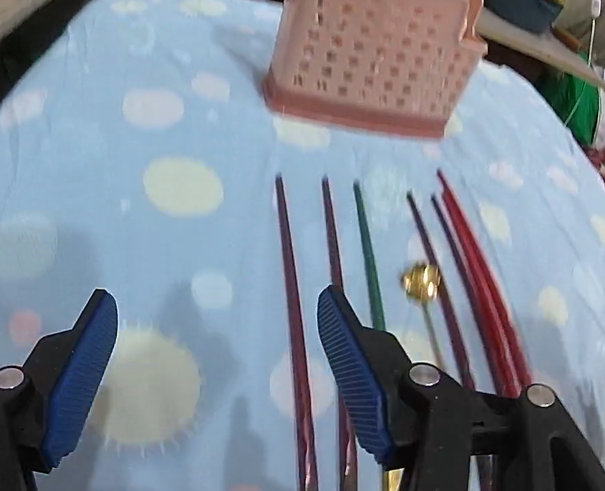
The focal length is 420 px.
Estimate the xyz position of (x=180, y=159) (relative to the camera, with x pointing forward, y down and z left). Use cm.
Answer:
(28.2, -6.0, 8.5)

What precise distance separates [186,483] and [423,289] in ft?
0.590

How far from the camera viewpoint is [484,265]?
0.983ft

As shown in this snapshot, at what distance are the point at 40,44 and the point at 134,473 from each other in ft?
1.501

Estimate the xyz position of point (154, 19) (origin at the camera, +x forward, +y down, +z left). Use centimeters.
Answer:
(39.8, -25.2, 15.8)

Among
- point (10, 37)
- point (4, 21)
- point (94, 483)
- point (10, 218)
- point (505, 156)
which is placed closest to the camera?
point (94, 483)

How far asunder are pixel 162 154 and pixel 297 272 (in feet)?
0.417

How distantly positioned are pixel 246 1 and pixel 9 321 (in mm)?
496

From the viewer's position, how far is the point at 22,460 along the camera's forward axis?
0.053 meters

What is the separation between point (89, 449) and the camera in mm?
161

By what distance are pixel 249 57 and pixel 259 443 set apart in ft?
1.158

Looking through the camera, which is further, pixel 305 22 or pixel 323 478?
pixel 305 22

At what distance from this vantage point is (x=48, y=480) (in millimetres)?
144

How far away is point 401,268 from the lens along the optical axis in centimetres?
28.0

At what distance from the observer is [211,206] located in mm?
266

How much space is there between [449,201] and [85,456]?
0.308 meters

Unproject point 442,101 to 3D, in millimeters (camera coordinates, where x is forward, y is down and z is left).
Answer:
(364, -128, -136)

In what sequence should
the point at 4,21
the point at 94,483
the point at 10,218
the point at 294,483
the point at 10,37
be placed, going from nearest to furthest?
1. the point at 94,483
2. the point at 294,483
3. the point at 10,218
4. the point at 4,21
5. the point at 10,37

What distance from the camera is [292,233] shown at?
0.890 feet

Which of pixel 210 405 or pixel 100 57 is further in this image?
pixel 100 57

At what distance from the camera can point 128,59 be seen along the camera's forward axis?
1.110 ft

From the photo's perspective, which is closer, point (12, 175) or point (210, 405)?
point (210, 405)

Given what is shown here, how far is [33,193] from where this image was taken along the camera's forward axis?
228mm
